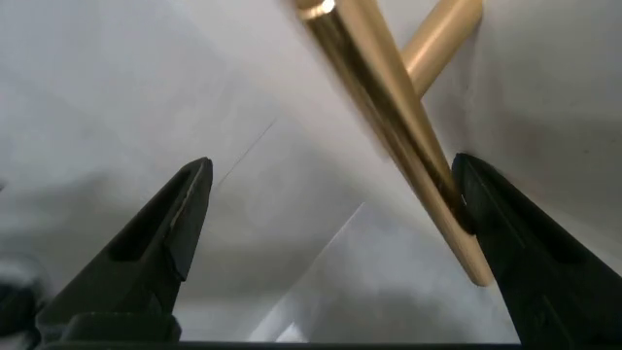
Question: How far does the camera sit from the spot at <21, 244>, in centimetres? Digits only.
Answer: 49.0

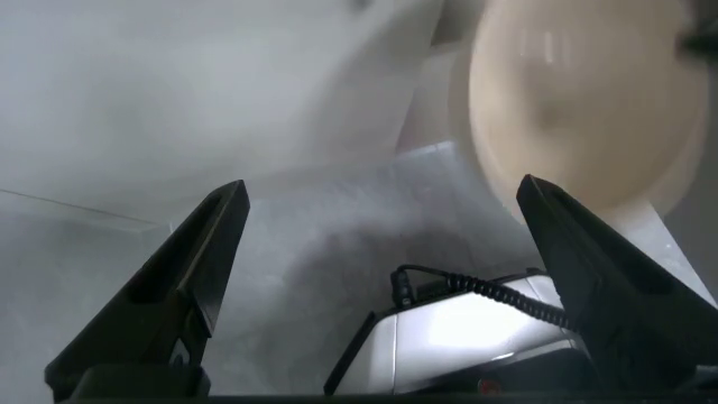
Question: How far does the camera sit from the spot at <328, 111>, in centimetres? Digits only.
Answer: 36.4

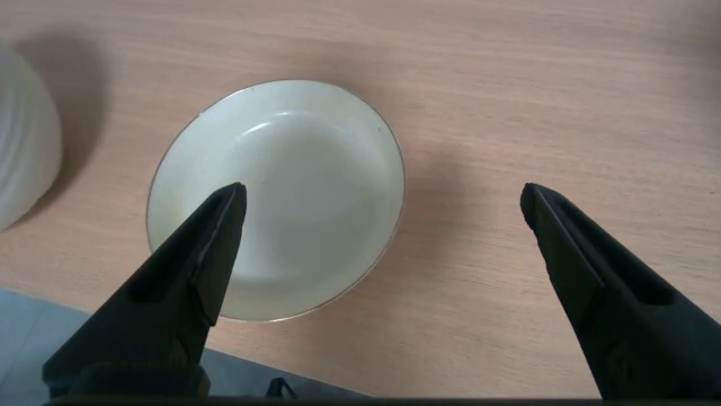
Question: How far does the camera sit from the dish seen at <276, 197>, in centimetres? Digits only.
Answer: 21.6

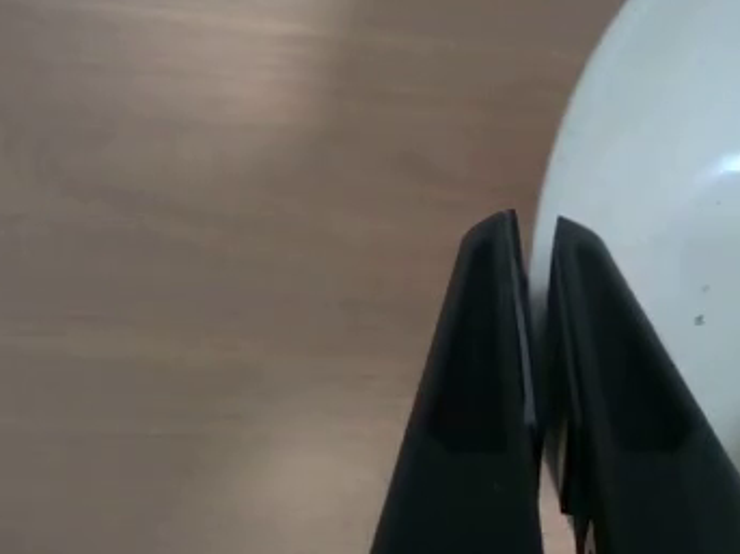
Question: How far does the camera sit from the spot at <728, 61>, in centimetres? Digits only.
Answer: 13.4

